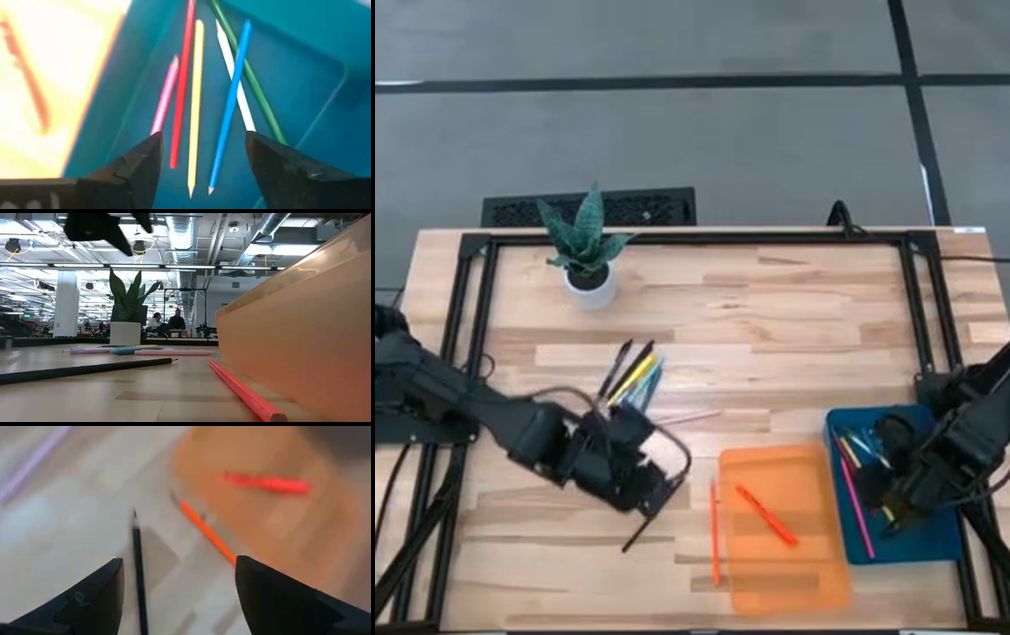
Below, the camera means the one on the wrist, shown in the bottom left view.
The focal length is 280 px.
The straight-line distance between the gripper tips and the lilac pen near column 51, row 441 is 19.0 centimetres.
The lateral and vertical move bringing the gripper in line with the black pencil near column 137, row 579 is 2.4 centimetres left and 8.3 centimetres down.
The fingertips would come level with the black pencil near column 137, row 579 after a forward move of 12.6 centimetres.
